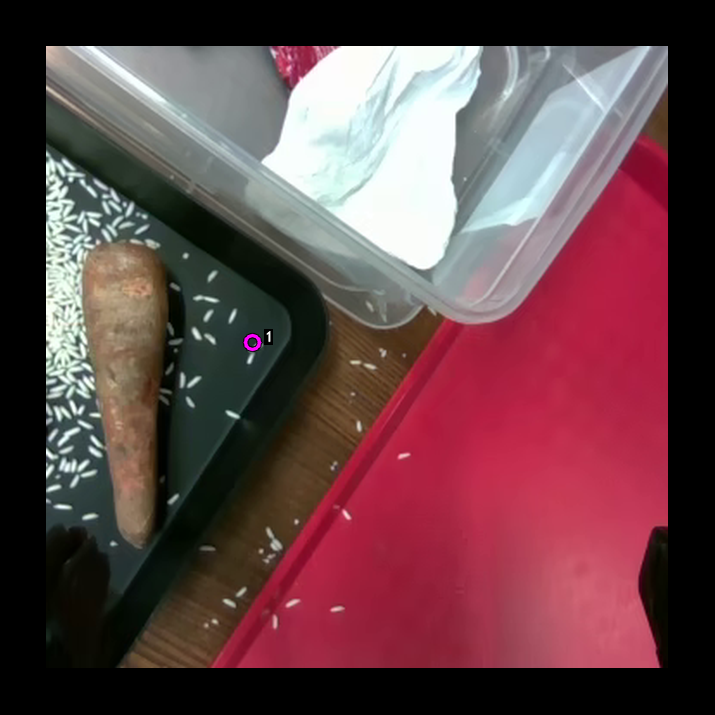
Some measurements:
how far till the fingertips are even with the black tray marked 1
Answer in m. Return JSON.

{"answer_m": 0.163}

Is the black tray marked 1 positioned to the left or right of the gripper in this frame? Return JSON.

{"answer": "left"}

